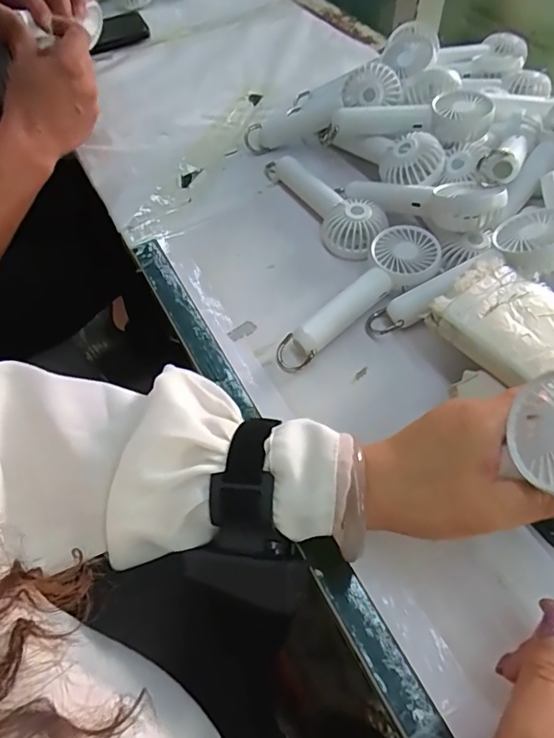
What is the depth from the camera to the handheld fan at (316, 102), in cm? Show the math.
Opposite edges: (244, 137), (399, 77)
Real size parallel to the image plane ≈ 17.4 cm
Size in pixels = √((399 - 244)² + (137 - 77)²) = 166 px
Focal length ≈ 510 px
Distance from the camera = focal length · real size / size in pixels = 510 · 17.4 / 166 = 53.5 cm
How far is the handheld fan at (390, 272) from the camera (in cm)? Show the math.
Opposite edges: (276, 353), (436, 239)
Real size parallel to the image plane ≈ 15.9 cm
Size in pixels = √((436 - 276)² + (353 - 239)²) = 196 px
Distance from the camera = focal length · real size / size in pixels = 510 · 15.9 / 196 = 41.4 cm
